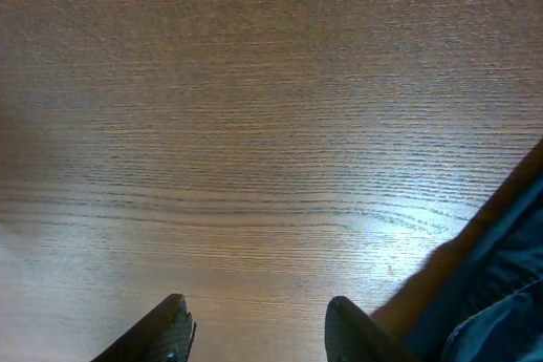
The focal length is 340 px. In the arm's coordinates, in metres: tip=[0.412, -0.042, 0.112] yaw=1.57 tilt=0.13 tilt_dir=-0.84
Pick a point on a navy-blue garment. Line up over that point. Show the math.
Navy-blue garment: at (538, 261)
Where the gripper would land: (276, 147)
Error right in the picture ≈ 0.151 m
Error up in the picture ≈ -0.052 m
Picture right, in the arm's axes = (cos(yaw), sin(yaw)) = (cos(1.57), sin(1.57)) = (0.001, 1.000)
Picture up, in the arm's axes = (-sin(yaw), cos(yaw)) = (-1.000, 0.001)
Move = error right * picture right + error up * picture up = 0.151 * (0.001, 1.000) + (-0.052) * (-1.000, 0.001) = (0.052, 0.151) m
Goal = tip + move = (0.412, -0.042) + (0.052, 0.151) = (0.464, 0.109) m
Distance to move = sqrt(0.052^2 + 0.151^2) = 0.160 m
Lined up to begin with (within 0.02 m)? 0.160 >= 0.02, so no
